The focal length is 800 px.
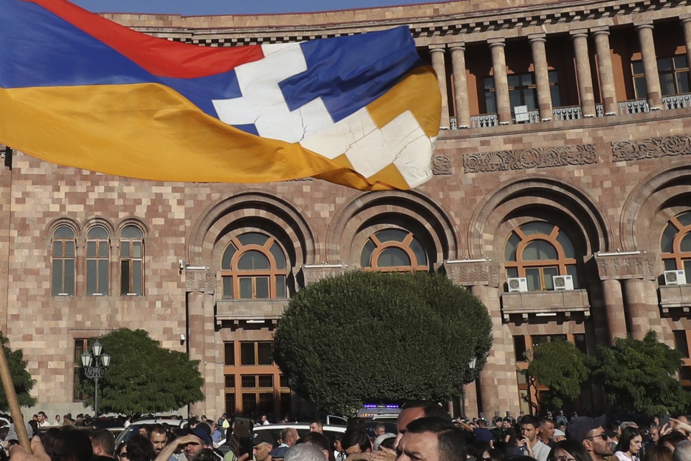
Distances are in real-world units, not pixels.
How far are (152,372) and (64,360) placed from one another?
18.1 ft

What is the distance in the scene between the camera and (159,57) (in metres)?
6.48

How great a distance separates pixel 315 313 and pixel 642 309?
12.2 metres

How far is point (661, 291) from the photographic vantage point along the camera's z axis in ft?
97.3

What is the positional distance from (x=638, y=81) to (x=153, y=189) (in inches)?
798

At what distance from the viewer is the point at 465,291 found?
2698cm

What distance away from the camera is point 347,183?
6.81 meters

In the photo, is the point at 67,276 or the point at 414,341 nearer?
the point at 414,341

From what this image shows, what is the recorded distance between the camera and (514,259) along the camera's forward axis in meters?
31.7

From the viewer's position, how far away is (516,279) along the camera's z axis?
31.1 metres

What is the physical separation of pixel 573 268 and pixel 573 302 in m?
1.55

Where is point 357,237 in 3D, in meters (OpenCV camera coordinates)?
(0.50, 0.32, 32.23)

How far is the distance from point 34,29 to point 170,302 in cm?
2507

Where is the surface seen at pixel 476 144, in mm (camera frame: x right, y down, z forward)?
(5174, -3337, 32117)

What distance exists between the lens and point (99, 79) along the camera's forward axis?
612 cm

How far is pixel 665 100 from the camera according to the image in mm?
32222

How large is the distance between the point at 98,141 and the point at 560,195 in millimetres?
27382

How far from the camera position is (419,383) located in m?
24.6

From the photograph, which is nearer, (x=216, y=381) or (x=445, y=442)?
(x=445, y=442)

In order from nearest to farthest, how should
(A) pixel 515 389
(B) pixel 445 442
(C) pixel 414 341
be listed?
1. (B) pixel 445 442
2. (C) pixel 414 341
3. (A) pixel 515 389

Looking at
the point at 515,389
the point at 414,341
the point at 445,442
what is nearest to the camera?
the point at 445,442

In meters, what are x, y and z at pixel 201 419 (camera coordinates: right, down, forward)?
(-4.03, 5.28, 22.04)

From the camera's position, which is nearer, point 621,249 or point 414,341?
point 414,341
